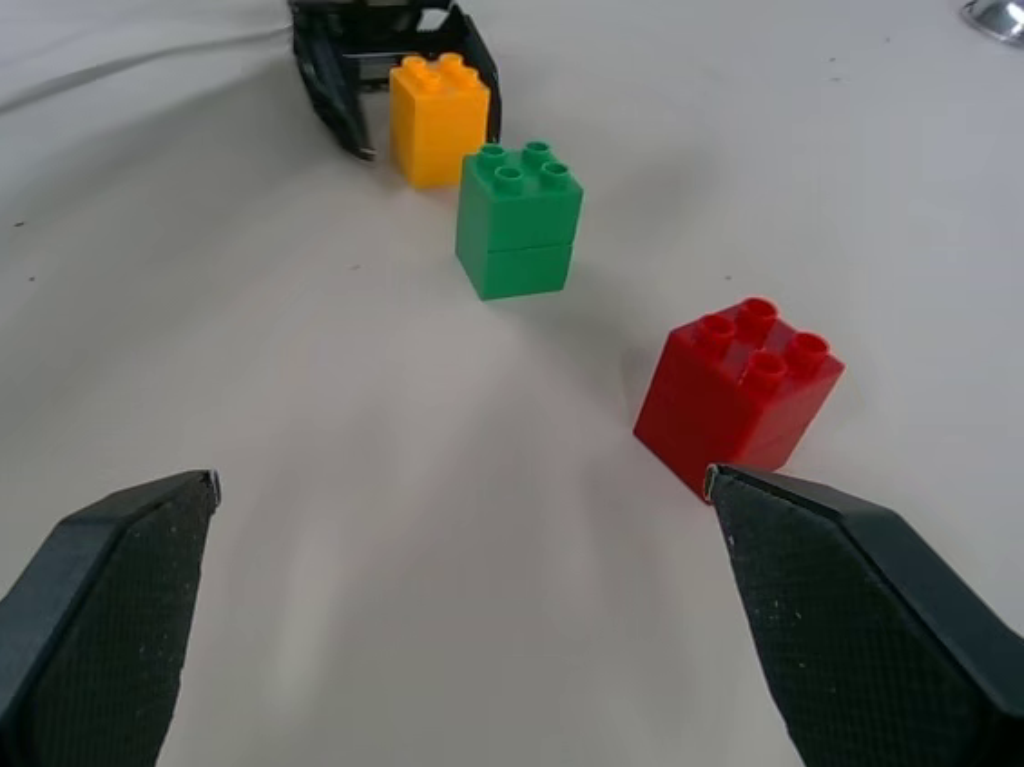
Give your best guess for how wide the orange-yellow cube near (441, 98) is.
0.037 m
